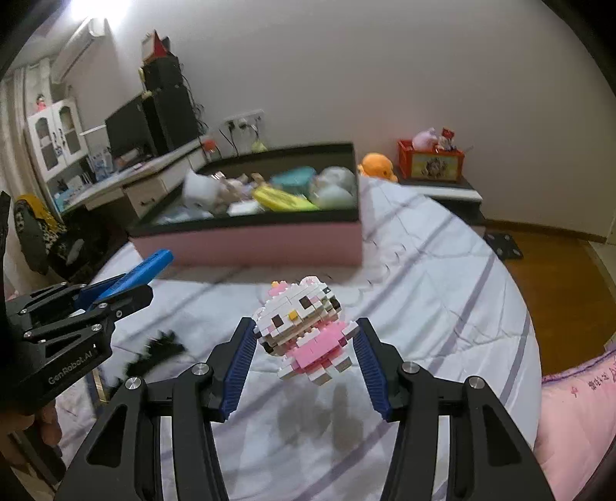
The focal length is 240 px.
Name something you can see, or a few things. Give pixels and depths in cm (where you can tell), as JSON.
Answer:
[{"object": "monitor", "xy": [131, 131], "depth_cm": 105.8}, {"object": "orange plush", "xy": [377, 164], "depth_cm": 93.6}, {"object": "pink pillow", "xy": [578, 405]}, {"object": "striped bedsheet", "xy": [424, 308], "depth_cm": 15.9}]

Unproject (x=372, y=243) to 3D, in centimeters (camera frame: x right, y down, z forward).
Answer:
(6.9, -2.1, 22.7)

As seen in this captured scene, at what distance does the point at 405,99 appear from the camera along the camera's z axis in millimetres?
912

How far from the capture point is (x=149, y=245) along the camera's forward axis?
0.241 metres

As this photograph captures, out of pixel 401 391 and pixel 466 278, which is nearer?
pixel 401 391

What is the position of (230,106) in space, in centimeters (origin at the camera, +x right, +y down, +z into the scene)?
(-41.2, -89.6, 108.4)

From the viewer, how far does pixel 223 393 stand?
0.066 m

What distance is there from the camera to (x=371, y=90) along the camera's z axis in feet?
3.022

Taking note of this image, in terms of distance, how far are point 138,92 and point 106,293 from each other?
180.9 cm

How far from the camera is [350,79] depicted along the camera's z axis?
35.51 inches

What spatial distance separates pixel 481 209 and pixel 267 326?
165.5 cm

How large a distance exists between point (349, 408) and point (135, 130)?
1715 millimetres

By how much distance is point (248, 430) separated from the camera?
0.115 meters

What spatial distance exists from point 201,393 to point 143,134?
5.360 feet

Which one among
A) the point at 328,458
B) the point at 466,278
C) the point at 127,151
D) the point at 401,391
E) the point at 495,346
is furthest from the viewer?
the point at 127,151

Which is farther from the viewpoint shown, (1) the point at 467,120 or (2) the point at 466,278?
(1) the point at 467,120

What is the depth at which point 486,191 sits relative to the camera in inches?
43.71

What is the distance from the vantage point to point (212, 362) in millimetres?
79
